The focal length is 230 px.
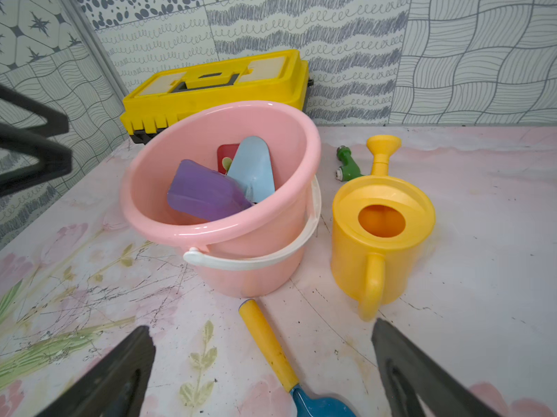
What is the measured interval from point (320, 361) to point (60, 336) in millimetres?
376

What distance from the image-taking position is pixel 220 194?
10.98 inches

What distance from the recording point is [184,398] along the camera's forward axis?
0.864 feet

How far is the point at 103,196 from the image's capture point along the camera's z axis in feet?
1.777

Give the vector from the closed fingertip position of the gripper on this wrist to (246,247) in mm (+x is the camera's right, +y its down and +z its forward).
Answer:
(-22, -17, 111)

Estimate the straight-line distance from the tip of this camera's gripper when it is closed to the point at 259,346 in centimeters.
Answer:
20.8

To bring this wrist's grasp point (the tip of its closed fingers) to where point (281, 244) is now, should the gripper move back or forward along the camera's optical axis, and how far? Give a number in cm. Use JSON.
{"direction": "forward", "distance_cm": 14.2}

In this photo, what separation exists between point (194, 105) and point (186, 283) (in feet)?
0.920

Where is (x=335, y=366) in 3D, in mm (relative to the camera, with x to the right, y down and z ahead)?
(61, 163, 268)

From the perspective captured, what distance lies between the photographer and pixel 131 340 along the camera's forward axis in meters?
0.080

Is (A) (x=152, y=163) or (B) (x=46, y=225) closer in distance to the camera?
(A) (x=152, y=163)

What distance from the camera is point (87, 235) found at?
45.9 cm

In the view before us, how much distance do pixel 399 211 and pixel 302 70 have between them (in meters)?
0.306

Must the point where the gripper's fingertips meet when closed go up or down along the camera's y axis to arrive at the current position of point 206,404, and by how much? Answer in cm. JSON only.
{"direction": "down", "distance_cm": 15.5}

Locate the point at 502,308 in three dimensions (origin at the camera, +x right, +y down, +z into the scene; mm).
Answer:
(251, 105, 288)

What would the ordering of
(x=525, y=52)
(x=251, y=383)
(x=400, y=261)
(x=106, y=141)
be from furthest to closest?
(x=106, y=141) > (x=525, y=52) > (x=251, y=383) > (x=400, y=261)

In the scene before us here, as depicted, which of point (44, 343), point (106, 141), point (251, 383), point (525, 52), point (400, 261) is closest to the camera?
point (400, 261)

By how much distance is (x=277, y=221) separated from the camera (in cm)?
20.9

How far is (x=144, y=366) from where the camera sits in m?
0.088

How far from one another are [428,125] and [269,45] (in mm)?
402

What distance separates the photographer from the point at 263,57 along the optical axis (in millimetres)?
446

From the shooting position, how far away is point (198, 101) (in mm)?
390

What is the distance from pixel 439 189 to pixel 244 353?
386 millimetres

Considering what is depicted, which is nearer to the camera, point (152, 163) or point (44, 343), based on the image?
point (152, 163)

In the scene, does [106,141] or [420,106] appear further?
[106,141]

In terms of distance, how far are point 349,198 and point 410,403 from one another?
0.194 metres

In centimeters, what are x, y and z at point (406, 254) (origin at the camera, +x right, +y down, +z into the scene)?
(11.6, 3.9, 22.7)
